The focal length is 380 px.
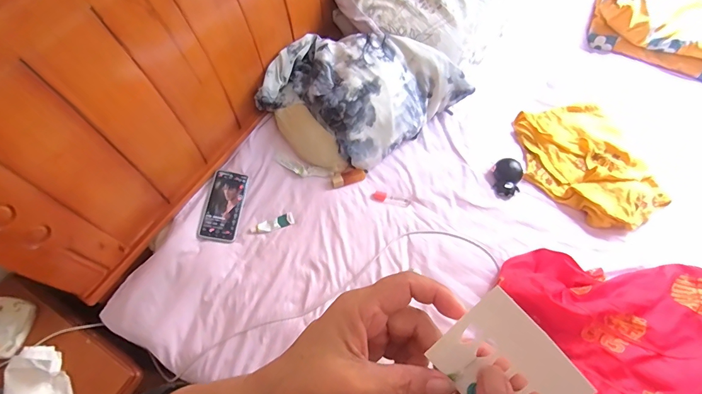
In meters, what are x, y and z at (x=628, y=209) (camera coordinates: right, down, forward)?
(0.610, 0.028, 0.838)

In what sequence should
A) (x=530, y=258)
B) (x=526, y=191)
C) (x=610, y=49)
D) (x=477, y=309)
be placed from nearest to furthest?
(x=477, y=309), (x=530, y=258), (x=526, y=191), (x=610, y=49)

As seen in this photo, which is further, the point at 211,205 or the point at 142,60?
the point at 211,205

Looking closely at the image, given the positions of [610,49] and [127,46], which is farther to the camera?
[610,49]

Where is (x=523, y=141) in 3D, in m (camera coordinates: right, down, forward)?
(0.438, -0.142, 0.969)

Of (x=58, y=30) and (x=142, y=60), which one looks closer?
(x=58, y=30)

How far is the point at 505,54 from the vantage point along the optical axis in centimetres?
104.5

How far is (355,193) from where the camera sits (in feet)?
2.920

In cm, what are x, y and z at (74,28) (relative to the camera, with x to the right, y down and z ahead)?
(-38.9, -23.8, 53.5)

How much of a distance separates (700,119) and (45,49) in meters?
1.470

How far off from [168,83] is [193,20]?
0.415 feet

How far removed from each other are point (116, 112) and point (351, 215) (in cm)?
49.1

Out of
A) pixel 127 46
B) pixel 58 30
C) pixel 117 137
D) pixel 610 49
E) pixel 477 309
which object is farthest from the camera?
pixel 610 49

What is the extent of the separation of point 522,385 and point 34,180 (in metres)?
0.730

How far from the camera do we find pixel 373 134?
2.914 feet

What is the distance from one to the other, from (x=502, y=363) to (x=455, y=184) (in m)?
0.729

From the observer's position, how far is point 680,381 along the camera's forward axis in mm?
700

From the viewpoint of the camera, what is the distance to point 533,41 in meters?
1.071

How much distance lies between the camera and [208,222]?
0.827m

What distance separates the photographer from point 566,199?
88.7cm

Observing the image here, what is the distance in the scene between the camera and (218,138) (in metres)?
0.868

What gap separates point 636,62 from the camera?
111.4 centimetres

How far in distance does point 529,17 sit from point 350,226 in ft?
2.617
